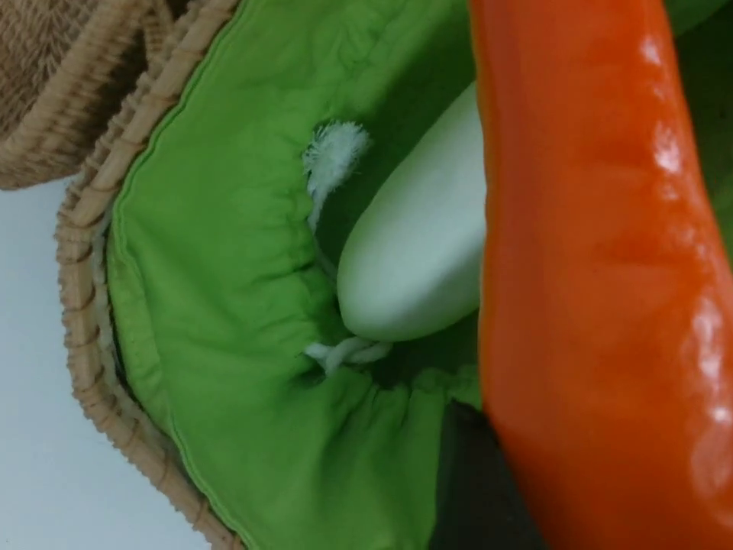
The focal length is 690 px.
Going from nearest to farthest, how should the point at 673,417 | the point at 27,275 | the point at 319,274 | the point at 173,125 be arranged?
the point at 673,417, the point at 173,125, the point at 319,274, the point at 27,275

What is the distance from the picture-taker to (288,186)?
235mm

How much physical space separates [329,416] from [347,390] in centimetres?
1.6

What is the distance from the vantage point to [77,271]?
19.8cm

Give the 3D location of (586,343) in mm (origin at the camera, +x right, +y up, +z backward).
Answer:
(29, -9, -93)

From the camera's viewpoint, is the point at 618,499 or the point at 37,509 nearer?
the point at 618,499

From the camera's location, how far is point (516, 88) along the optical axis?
0.103 m

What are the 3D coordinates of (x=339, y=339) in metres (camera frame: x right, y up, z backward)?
(-0.010, -0.024, -0.251)

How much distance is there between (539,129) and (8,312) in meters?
0.336

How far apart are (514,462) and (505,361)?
0.014 metres

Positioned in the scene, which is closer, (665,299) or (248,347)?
(665,299)

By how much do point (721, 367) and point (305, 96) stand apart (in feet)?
0.534

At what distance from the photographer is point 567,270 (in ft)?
0.312

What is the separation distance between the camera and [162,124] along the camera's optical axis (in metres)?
0.188

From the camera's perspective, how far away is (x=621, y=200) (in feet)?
0.305

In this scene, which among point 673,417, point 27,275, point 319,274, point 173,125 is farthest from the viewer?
point 27,275

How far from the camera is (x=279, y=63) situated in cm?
20.5

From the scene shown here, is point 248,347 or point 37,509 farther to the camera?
point 37,509

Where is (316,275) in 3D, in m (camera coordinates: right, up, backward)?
(-0.018, 0.000, -0.249)

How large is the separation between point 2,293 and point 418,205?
0.245 m

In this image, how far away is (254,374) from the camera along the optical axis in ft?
0.727

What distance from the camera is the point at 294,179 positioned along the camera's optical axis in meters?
0.236
